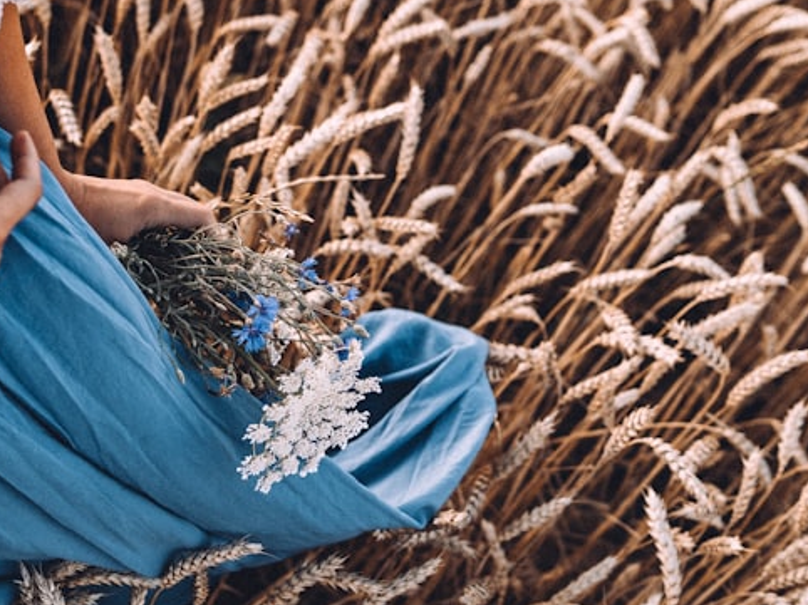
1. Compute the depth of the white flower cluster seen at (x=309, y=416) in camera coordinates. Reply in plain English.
The camera is 86.6 centimetres from the white flower cluster seen at (x=309, y=416).
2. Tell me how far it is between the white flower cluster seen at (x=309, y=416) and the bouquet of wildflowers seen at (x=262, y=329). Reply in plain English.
7.1 centimetres
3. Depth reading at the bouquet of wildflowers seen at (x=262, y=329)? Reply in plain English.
Around 90.4 centimetres.
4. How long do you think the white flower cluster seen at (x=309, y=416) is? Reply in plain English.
That's around 11.1 centimetres.
